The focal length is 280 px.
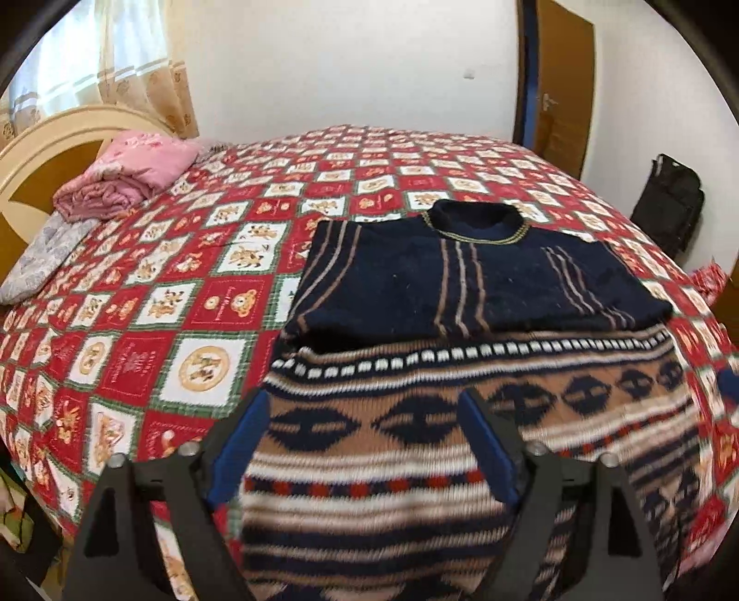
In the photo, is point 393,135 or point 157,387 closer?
point 157,387

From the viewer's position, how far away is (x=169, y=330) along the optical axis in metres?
0.262

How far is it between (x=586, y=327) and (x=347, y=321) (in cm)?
24.5

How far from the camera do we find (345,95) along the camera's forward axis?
162.0 cm

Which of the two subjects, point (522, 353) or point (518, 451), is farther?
point (522, 353)

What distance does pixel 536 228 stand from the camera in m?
0.369

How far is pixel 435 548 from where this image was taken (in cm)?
12.3

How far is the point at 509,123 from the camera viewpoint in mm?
1746

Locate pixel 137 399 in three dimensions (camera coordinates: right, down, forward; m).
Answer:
(-0.214, 0.080, 0.199)

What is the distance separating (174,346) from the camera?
24.6cm

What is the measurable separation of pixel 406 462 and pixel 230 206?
555 millimetres

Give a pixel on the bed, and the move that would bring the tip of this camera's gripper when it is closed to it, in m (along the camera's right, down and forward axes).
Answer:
(138, 287), offset (-0.338, -0.078, 0.198)

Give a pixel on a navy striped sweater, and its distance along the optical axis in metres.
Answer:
(467, 282), 0.262 metres

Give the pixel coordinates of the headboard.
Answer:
(46,138)

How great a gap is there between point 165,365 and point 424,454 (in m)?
0.247

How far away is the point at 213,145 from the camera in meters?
1.146

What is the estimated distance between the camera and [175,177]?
2.582ft

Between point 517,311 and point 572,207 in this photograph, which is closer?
point 517,311

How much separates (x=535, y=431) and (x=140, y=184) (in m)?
1.110

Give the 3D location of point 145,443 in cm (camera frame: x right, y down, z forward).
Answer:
(-18.5, 10.9, 17.1)

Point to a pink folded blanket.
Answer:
[124, 175]
